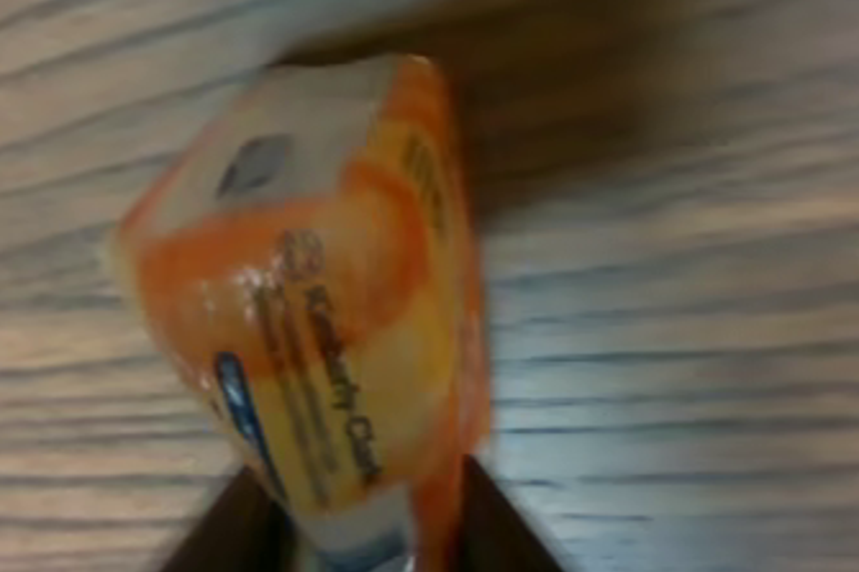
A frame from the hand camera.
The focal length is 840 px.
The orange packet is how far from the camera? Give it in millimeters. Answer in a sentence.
The camera is 64 mm from the orange packet.
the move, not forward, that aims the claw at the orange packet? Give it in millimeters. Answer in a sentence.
Move 5 mm left and 39 mm up.
